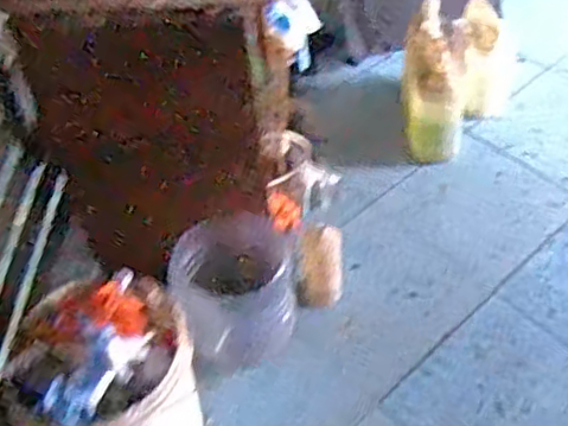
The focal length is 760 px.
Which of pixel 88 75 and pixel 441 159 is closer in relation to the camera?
pixel 88 75

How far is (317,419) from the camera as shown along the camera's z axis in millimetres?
1612

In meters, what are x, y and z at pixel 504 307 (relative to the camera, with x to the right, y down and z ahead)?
(0.505, 0.217, 1.732)

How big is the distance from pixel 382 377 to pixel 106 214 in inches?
26.51

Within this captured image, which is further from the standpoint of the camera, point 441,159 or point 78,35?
point 441,159

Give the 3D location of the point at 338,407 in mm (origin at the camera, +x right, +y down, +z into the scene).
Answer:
(116, 407, 1620)

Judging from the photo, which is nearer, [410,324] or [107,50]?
[107,50]

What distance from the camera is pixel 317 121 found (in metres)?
2.301

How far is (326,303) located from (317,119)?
0.787m

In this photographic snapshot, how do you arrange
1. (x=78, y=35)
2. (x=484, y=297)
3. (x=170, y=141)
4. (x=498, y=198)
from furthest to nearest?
(x=498, y=198) > (x=484, y=297) > (x=170, y=141) > (x=78, y=35)

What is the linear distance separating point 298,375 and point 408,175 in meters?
0.653

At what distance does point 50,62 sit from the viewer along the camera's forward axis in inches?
57.27

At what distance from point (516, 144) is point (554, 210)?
22.4 centimetres

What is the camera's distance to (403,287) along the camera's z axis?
5.804ft

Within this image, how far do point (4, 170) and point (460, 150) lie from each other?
1159 millimetres

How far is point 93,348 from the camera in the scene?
50.88 inches

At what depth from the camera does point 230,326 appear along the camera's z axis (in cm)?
165.8

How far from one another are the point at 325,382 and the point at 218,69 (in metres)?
0.694

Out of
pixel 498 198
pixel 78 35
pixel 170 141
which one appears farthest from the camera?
pixel 498 198

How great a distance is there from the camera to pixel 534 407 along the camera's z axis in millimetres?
1577

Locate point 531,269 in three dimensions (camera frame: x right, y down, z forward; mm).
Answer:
(589, 135, 1789)

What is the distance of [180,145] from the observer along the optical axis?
158.8 cm

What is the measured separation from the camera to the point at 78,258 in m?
1.550
